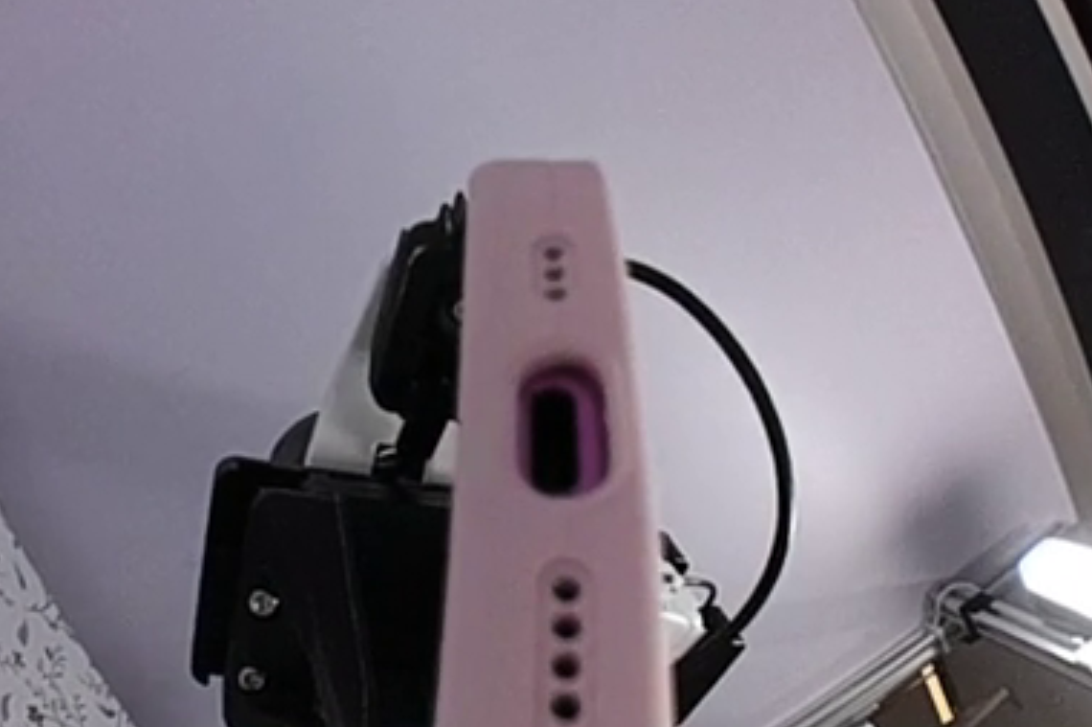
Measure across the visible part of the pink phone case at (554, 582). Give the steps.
Real size ≈ 1.4 cm
Edges: (448, 575), (655, 589)
Apparent size = sqrt((655 - 448)^2 + (589 - 575)^2) = 207 px
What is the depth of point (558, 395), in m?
0.072
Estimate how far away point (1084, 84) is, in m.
1.913
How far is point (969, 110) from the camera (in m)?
2.557
